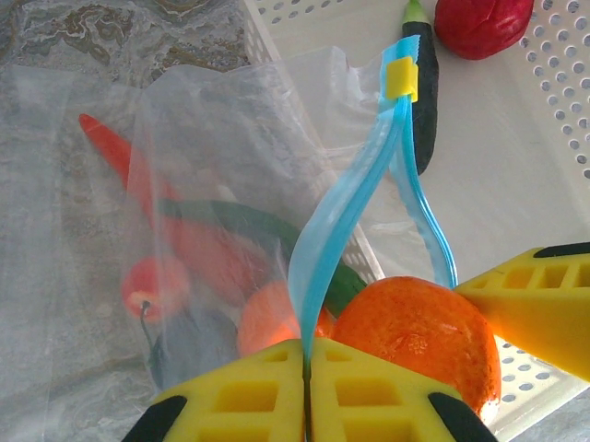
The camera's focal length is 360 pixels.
> If this photo were rotated a full 360 degrees, would the green cucumber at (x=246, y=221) end up to the right or left of the red pepper at (x=476, y=29)?
[A] left
[B] right
A
> Which way does the red pepper at (x=476, y=29) slide in the picture if it's pulled away from the green cucumber, right or left?
[A] left
[B] right
B
> If one arm comes in from the left edge of the photo and another from the right, which arm is nearer to the white basket at (x=517, y=124), right or left?
[A] right
[B] left
A
